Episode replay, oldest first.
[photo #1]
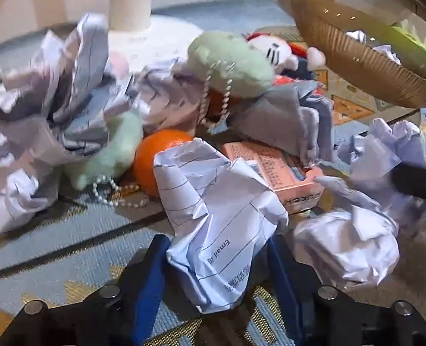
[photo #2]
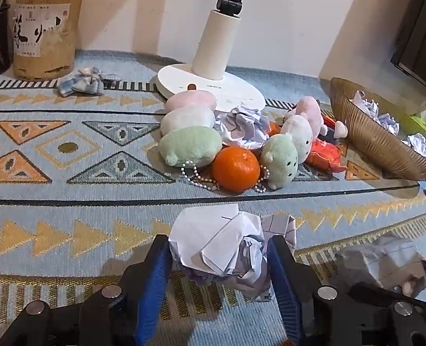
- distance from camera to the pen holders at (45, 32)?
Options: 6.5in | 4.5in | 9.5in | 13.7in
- 9.5in
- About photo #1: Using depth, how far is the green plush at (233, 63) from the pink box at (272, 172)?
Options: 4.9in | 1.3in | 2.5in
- 2.5in
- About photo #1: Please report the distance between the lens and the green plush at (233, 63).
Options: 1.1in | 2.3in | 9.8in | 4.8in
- 4.8in
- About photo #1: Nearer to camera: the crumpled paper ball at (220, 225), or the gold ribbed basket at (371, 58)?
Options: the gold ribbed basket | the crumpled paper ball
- the crumpled paper ball
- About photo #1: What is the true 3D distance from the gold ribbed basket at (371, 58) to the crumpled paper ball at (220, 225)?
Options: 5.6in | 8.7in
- 8.7in
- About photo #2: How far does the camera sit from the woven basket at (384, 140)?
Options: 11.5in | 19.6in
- 11.5in
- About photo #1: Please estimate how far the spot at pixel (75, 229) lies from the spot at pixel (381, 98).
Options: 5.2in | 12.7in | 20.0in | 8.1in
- 12.7in
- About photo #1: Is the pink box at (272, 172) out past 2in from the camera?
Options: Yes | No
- Yes
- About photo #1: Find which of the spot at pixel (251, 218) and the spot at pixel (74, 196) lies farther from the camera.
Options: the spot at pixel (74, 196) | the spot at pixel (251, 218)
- the spot at pixel (74, 196)
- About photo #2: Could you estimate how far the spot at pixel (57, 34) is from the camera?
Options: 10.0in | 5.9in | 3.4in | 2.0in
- 10.0in
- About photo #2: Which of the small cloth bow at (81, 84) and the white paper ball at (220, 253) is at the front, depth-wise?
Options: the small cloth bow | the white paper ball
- the white paper ball
